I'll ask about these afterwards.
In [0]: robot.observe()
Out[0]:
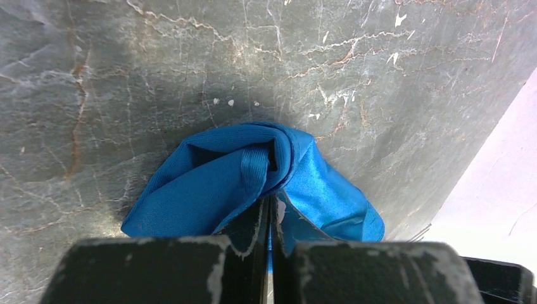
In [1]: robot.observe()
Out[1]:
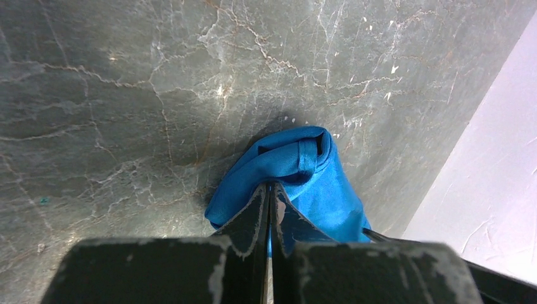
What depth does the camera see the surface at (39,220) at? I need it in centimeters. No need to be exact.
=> The camera is 9 cm from the surface at (39,220).
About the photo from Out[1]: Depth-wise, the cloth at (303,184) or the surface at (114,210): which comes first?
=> It looks like the surface at (114,210) is nearer.
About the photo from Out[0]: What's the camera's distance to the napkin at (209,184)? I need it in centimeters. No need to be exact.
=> It's roughly 11 cm from the lens.
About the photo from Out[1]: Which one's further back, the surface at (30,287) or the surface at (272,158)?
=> The surface at (272,158), I'd say.
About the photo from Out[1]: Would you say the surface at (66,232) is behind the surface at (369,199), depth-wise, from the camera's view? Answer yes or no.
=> No
